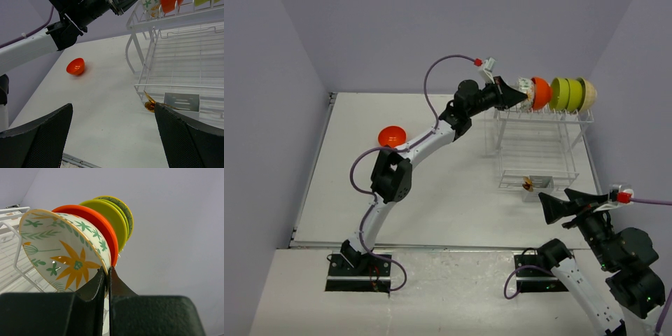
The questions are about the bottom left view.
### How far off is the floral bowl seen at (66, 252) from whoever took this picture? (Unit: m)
0.191 m

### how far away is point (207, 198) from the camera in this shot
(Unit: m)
0.416 m

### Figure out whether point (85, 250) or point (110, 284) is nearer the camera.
Point (110, 284)

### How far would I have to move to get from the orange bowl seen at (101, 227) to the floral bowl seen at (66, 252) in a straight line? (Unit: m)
0.066 m

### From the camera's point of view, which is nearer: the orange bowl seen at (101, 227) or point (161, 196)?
The orange bowl seen at (101, 227)

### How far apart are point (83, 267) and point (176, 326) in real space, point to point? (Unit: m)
0.173 m

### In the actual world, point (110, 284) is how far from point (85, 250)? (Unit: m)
0.099 m

